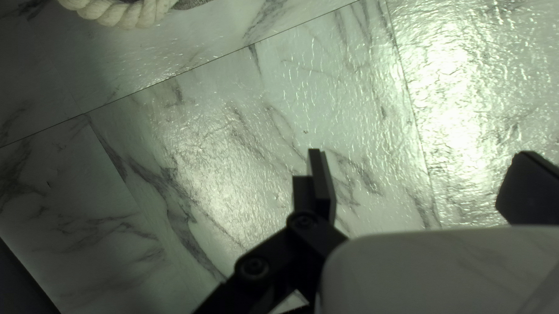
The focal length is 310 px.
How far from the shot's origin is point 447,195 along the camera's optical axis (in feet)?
1.151

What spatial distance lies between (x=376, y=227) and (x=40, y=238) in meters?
0.375

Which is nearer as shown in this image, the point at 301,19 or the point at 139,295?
the point at 301,19

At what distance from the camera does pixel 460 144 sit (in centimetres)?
33.2

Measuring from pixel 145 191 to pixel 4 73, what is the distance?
0.165 m

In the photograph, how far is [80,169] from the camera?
0.322 metres

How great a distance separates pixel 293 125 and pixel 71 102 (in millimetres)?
216

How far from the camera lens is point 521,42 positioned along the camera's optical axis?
11.85 inches

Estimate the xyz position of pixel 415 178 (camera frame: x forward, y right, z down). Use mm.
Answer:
(343, 147, 15)

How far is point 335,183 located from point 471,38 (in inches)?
7.54

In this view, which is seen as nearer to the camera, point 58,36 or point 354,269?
point 354,269

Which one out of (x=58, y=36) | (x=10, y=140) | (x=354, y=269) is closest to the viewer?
(x=354, y=269)

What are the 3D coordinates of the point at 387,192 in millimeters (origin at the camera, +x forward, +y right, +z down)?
(348, 118, 32)

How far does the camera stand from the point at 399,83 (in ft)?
1.015

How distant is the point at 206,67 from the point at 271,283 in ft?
0.821

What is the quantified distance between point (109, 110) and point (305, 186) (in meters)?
0.258

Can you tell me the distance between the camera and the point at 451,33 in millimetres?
296

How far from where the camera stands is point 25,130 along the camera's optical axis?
307mm

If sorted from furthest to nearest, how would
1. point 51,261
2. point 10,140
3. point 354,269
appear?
point 51,261 → point 10,140 → point 354,269

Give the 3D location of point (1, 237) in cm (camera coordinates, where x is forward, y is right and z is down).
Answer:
(34.2, -30.6, 8.0)

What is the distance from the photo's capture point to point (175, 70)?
0.972 ft

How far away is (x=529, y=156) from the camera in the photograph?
13.2 centimetres

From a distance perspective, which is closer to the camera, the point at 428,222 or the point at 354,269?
the point at 354,269
